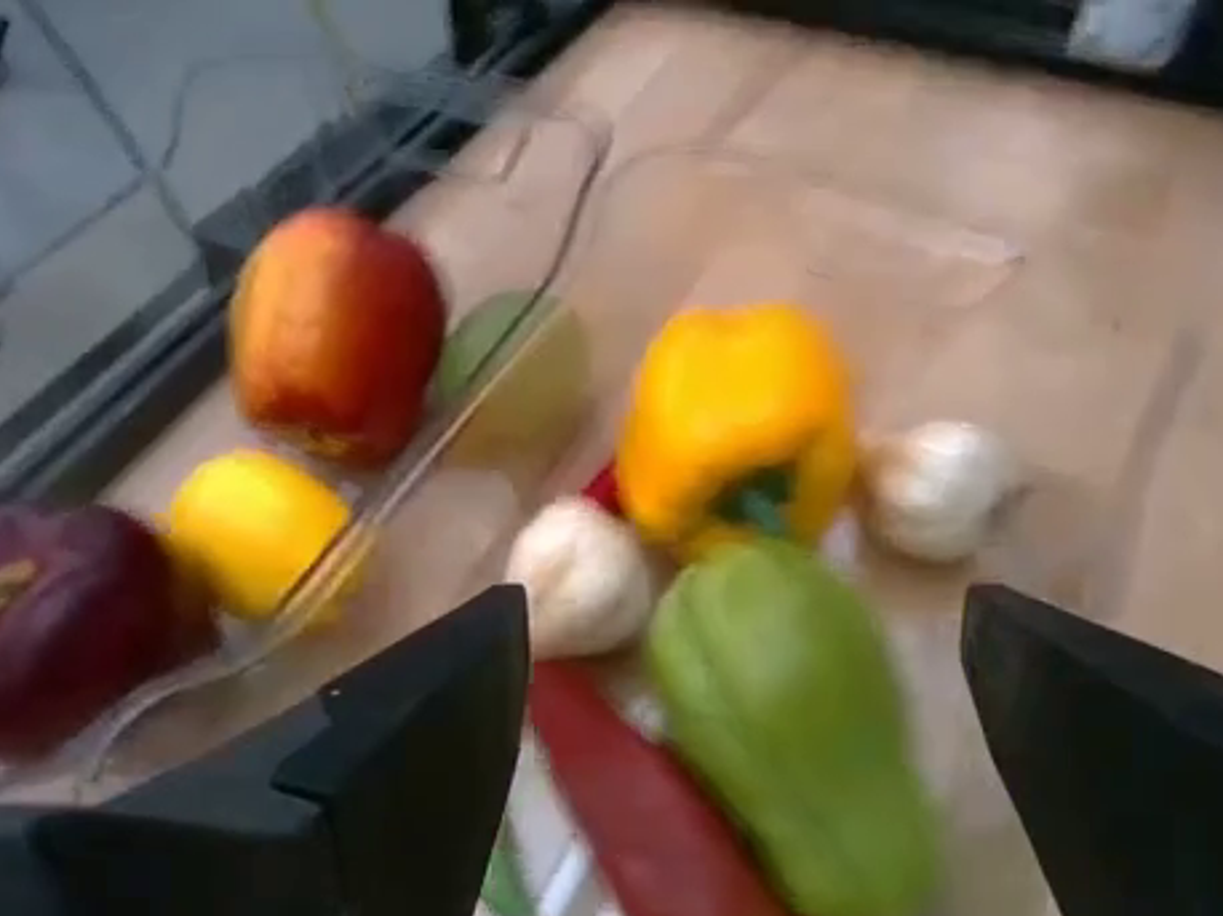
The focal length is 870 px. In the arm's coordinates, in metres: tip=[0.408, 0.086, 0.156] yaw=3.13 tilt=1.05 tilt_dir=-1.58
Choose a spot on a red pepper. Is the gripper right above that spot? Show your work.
Red pepper: pixel (639, 818)
Spot straight below the gripper: (717, 906)
Error right in the image ≈ -0.019 m
Error up in the image ≈ 0.021 m
Image right, in the arm's axes = (cos(yaw), sin(yaw)) = (cos(3.13), sin(3.13)) = (-1.000, 0.012)
Image up, in the arm's axes = (-sin(yaw), cos(yaw)) = (-0.012, -1.000)
Move = error right · image right + error up · image up = -0.019 · (-1.000, 0.012) + 0.021 · (-0.012, -1.000) = (0.019, -0.021) m
Goal = tip + move = (0.408, 0.086) + (0.019, -0.021) = (0.427, 0.065) m
Length of the move = √(0.019² + (-0.021)²) = 0.028 m
Lined up (within 0.02 m)? 0.028 ≥ 0.02, so no
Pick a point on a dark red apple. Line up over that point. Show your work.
Dark red apple: pixel (4, 620)
Spot straight below the gripper: (717, 906)
Error right in the image ≈ -0.172 m
Error up in the image ≈ 0.053 m
Image right, in the arm's axes = (cos(yaw), sin(yaw)) = (cos(3.13), sin(3.13)) = (-1.000, 0.012)
Image up, in the arm's axes = (-sin(yaw), cos(yaw)) = (-0.012, -1.000)
Move = error right · image right + error up · image up = -0.172 · (-1.000, 0.012) + 0.053 · (-0.012, -1.000) = (0.171, -0.055) m
Goal = tip + move = (0.408, 0.086) + (0.171, -0.055) = (0.579, 0.031) m
Length of the move = √(0.171² + (-0.055)²) = 0.180 m
Lined up to begin with (within 0.02 m)? 0.180 ≥ 0.02, so no
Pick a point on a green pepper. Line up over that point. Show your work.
Green pepper: pixel (794, 727)
Spot straight below the gripper: (717, 906)
Error right in the image ≈ 0.019 m
Error up in the image ≈ 0.035 m
Image right, in the arm's axes = (cos(yaw), sin(yaw)) = (cos(3.13), sin(3.13)) = (-1.000, 0.012)
Image up, in the arm's axes = (-sin(yaw), cos(yaw)) = (-0.012, -1.000)
Move = error right · image right + error up · image up = 0.019 · (-1.000, 0.012) + 0.035 · (-0.012, -1.000) = (-0.019, -0.035) m
Goal = tip + move = (0.408, 0.086) + (-0.019, -0.035) = (0.389, 0.051) m
Length of the move = √((-0.019)² + (-0.035)²) = 0.040 m
Lined up to begin with (within 0.02 m)? 0.040 ≥ 0.02, so no
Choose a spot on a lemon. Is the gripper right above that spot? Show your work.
Lemon: pixel (252, 524)
Spot straight below the gripper: (717, 906)
Error right in the image ≈ -0.138 m
Error up in the image ≈ 0.104 m
Image right, in the arm's axes = (cos(yaw), sin(yaw)) = (cos(3.13), sin(3.13)) = (-1.000, 0.012)
Image up, in the arm's axes = (-sin(yaw), cos(yaw)) = (-0.012, -1.000)
Move = error right · image right + error up · image up = -0.138 · (-1.000, 0.012) + 0.104 · (-0.012, -1.000) = (0.137, -0.106) m
Goal = tip + move = (0.408, 0.086) + (0.137, -0.106) = (0.545, -0.020) m
Length of the move = √(0.137² + (-0.106)²) = 0.173 m
Lined up (within 0.02 m)? 0.173 ≥ 0.02, so no
